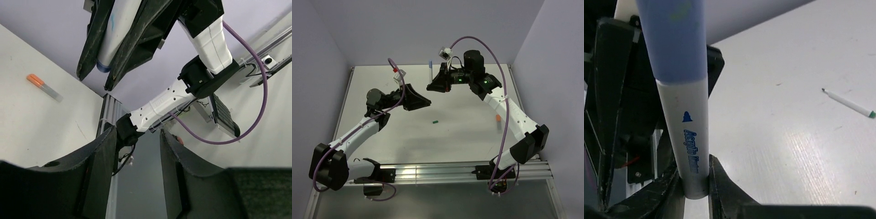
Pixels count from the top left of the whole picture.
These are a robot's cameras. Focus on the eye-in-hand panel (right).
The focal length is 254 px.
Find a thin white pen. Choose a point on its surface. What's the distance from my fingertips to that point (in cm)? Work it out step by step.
Where the fingertips would meet: at (697, 161), depth ~ 14.9 cm
Thin white pen: at (847, 102), depth ~ 50.1 cm
Forward = object depth - fingertip depth = 50.1 - 14.9 = 35.2 cm
Right of the fingertips ~ 28.8 cm
Down from the fingertips ~ -7.3 cm
Distance = sqrt(forward**2 + right**2 + down**2) = sqrt(35.2**2 + 28.8**2 + (-7.3)**2) = 46.1 cm
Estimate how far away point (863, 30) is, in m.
0.567
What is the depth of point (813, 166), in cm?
47.2
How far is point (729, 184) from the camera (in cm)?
10.0
